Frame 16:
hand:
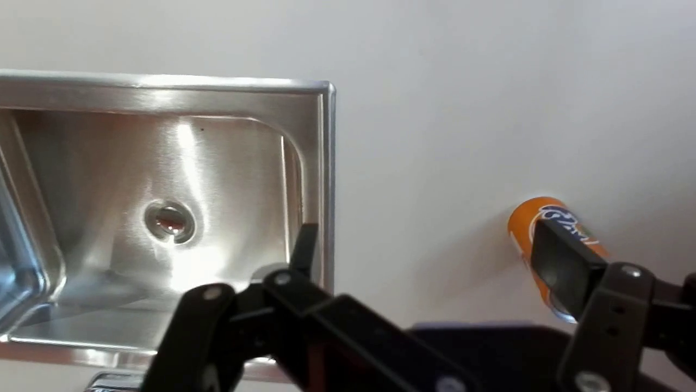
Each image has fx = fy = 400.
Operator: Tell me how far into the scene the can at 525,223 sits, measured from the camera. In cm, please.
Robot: 35
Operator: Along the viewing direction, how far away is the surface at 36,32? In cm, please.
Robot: 34
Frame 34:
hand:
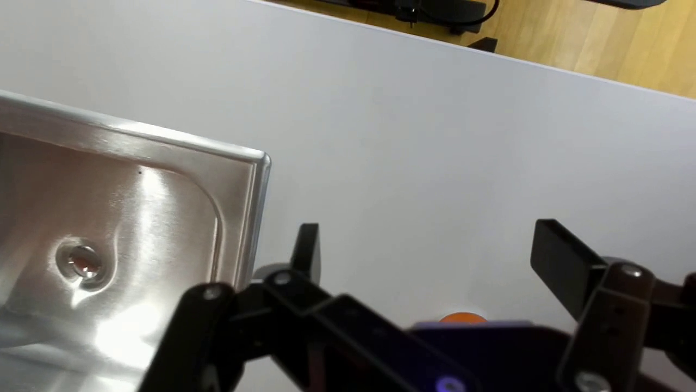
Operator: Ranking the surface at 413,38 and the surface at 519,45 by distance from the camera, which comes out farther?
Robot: surface at 519,45
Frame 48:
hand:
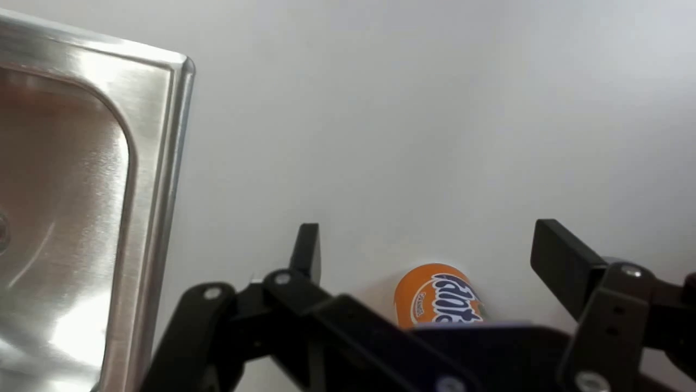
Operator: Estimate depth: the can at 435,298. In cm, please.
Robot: 24
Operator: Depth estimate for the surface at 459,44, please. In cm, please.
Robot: 26
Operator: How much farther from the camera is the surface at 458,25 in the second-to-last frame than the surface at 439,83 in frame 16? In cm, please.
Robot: 79
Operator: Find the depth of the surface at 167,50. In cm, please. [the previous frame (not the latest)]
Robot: 31
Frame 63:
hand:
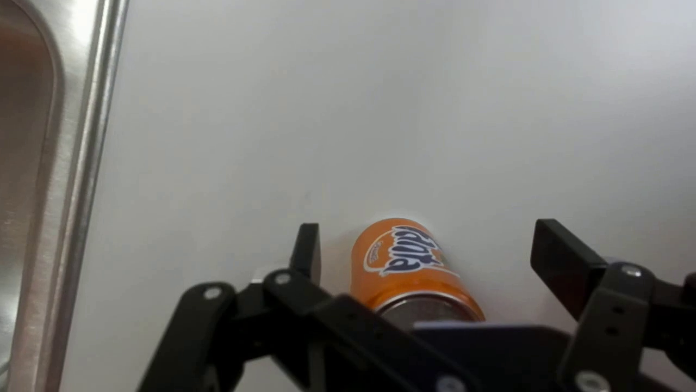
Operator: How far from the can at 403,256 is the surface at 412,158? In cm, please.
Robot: 8
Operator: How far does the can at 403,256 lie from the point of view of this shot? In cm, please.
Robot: 19
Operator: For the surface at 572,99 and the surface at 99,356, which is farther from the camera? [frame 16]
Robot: surface at 99,356
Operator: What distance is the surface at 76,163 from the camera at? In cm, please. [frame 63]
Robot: 24
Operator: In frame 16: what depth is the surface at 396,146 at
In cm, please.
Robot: 36
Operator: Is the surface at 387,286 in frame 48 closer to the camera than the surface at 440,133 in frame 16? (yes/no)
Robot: Yes
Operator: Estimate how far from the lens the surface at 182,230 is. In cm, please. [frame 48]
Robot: 28
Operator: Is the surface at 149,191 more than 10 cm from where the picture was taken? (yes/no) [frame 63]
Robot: Yes
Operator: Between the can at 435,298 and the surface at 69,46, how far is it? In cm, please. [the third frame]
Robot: 28
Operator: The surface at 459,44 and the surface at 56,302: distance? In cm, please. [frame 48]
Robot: 34
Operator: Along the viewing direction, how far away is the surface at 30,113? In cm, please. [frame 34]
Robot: 32
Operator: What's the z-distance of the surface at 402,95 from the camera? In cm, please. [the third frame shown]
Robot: 26
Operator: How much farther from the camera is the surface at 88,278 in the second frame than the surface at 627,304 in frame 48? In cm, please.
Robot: 28
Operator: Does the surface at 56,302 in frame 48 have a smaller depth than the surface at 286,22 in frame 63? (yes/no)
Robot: No
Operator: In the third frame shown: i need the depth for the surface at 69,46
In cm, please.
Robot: 25
